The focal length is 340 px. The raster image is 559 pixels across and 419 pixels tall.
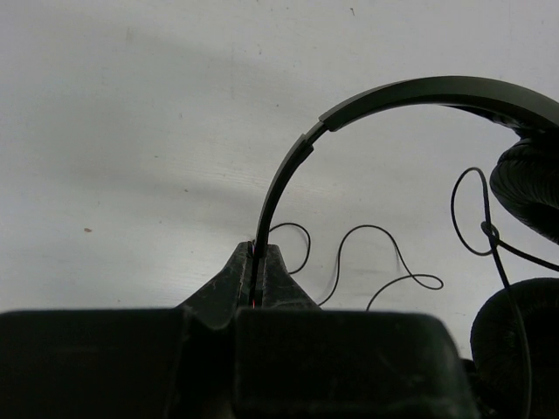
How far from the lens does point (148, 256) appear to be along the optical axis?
14.34 inches

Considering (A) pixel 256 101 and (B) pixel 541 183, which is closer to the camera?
(B) pixel 541 183

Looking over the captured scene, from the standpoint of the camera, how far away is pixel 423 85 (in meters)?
0.11

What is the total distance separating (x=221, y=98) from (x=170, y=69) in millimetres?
61

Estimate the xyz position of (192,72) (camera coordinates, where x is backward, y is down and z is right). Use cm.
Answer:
(-37.4, -15.5, -8.8)

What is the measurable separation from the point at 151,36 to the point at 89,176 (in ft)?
0.53

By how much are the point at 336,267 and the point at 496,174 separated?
1.012ft

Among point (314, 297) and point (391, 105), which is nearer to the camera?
point (391, 105)

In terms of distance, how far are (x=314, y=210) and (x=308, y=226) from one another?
21mm

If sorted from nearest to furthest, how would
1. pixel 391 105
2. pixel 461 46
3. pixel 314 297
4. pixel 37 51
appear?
1. pixel 391 105
2. pixel 37 51
3. pixel 314 297
4. pixel 461 46

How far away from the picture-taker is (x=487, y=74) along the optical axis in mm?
508

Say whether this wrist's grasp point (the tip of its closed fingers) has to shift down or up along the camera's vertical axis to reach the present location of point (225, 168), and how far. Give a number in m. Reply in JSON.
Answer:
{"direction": "up", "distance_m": 0.066}

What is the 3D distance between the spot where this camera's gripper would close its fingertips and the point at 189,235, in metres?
0.24

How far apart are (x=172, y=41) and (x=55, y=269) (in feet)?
0.87

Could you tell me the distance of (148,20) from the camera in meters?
0.36

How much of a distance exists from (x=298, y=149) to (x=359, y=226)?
341 millimetres

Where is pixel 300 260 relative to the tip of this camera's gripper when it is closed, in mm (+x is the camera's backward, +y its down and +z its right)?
(-270, 42, 38)

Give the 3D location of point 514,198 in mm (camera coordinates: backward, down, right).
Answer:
(-137, -6, 97)

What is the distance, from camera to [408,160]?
0.47m

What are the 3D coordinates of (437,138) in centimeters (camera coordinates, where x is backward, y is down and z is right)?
(-48.1, -10.5, 23.2)

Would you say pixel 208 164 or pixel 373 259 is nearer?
pixel 208 164

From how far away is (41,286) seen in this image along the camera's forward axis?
33.4 cm

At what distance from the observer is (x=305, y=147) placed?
0.12 m

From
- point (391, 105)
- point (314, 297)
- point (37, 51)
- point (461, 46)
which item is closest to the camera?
point (391, 105)

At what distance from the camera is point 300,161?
12.4 centimetres

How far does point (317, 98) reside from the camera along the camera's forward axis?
42.2 cm

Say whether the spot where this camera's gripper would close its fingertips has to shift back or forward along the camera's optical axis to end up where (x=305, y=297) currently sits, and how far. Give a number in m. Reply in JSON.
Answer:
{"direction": "back", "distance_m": 0.060}
